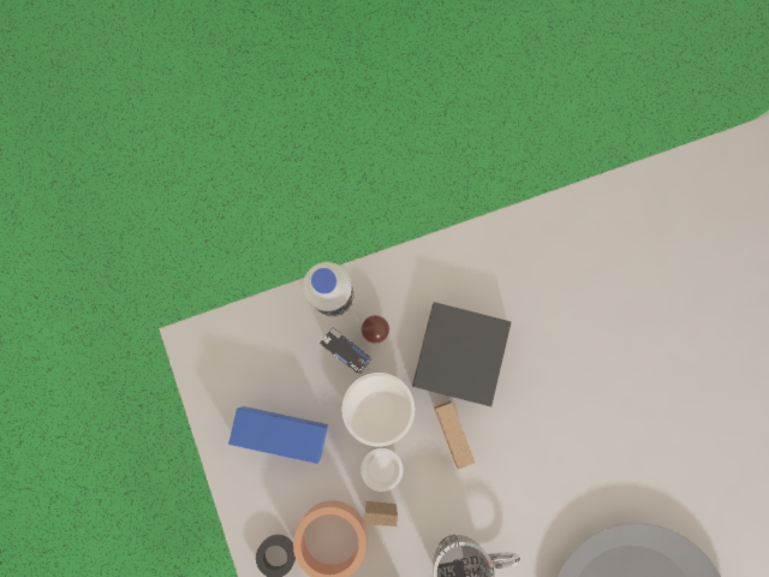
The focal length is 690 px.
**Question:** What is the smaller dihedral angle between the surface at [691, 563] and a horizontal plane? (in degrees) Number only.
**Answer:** 34

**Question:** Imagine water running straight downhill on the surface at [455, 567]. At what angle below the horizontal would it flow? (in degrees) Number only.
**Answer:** 0

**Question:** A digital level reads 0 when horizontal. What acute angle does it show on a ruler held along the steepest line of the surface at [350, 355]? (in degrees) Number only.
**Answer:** 0

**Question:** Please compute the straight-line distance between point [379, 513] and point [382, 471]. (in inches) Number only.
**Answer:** 3

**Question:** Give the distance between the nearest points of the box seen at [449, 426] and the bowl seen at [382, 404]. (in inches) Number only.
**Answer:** 1

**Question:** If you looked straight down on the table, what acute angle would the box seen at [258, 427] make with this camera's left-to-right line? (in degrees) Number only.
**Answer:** 12

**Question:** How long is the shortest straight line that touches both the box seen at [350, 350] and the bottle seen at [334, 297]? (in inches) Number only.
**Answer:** 1

